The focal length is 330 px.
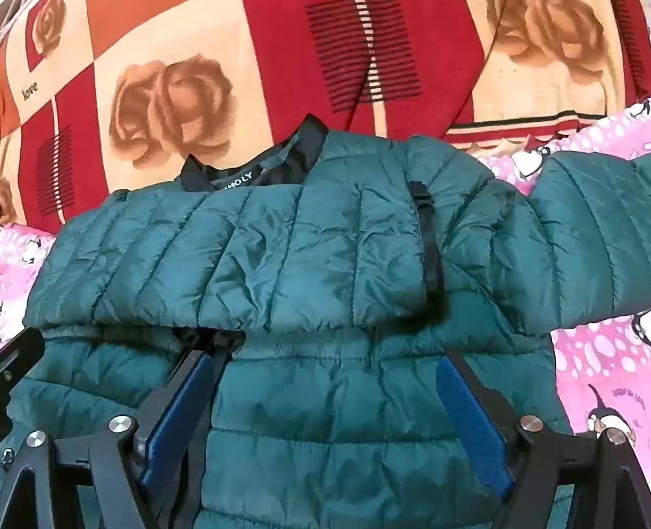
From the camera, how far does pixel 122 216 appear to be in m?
0.29

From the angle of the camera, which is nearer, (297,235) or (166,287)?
(166,287)

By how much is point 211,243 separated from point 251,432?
5.51 inches

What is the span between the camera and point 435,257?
21.0 centimetres

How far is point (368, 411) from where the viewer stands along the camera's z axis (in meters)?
0.16

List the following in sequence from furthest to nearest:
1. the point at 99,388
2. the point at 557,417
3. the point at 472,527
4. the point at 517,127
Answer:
the point at 517,127
the point at 99,388
the point at 557,417
the point at 472,527

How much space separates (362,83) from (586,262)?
28.2 centimetres

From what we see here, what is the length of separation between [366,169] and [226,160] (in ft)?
0.57

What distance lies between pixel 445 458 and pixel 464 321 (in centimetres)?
8.3

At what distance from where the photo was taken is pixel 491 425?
7.0 cm

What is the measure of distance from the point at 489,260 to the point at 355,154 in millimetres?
169

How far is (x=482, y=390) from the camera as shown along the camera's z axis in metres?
0.09

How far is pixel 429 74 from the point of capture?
0.31m

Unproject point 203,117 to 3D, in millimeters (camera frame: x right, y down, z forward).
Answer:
(-147, -179, 349)

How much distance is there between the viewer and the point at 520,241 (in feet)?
0.60

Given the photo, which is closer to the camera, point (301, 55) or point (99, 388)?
point (99, 388)

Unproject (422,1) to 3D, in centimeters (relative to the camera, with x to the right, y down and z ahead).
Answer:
(11.2, -30.0, 27.4)

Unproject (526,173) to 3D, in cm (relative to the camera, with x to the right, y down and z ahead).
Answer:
(21.3, -9.7, 29.1)

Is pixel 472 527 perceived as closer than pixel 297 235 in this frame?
Yes

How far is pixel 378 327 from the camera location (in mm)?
196

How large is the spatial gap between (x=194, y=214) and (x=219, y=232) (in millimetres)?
41

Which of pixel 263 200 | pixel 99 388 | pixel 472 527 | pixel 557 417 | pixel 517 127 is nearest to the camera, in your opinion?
pixel 472 527

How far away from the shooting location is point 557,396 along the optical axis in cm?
13.8
